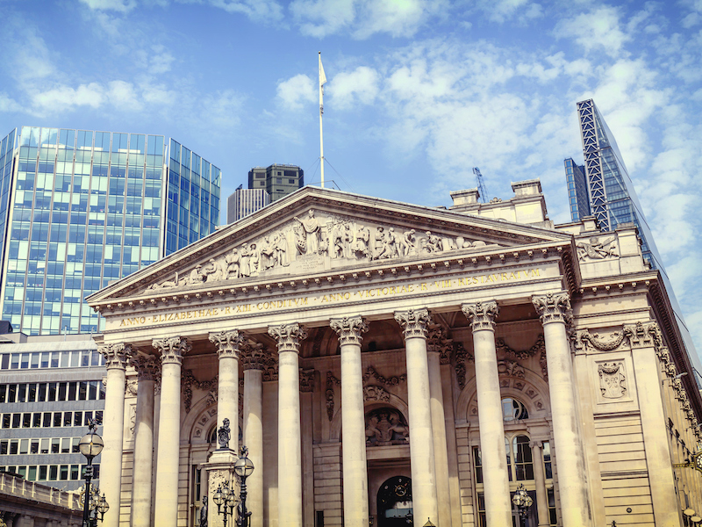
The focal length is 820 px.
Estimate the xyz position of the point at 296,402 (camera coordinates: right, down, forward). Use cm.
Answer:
(-308, 782, 4612)

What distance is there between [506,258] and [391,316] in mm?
7092

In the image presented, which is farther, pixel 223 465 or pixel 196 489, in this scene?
pixel 196 489

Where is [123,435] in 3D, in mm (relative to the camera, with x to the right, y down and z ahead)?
(-14474, 10904, 52156)

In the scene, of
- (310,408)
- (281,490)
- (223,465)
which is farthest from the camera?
(310,408)

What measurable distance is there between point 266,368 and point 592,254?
71.4 feet

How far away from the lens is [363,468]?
43438 millimetres

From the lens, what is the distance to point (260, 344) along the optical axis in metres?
50.2

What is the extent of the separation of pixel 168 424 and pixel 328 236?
1420 centimetres

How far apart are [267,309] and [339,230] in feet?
20.4

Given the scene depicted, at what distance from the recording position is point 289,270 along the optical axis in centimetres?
4784

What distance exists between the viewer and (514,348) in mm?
50344

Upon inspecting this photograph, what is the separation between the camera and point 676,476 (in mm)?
49531

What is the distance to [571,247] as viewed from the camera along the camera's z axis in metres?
44.1

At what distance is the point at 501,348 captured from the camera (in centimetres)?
5038

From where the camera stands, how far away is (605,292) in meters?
49.8

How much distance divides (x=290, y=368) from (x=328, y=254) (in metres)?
6.90

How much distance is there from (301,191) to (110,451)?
61.4ft

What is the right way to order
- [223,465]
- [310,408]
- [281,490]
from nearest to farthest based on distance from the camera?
[223,465]
[281,490]
[310,408]

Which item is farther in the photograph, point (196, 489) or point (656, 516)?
point (196, 489)

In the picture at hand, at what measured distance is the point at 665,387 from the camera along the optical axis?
53.1 metres

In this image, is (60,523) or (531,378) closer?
(531,378)

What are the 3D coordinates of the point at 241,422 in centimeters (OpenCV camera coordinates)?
(-721, 1046, 5419)
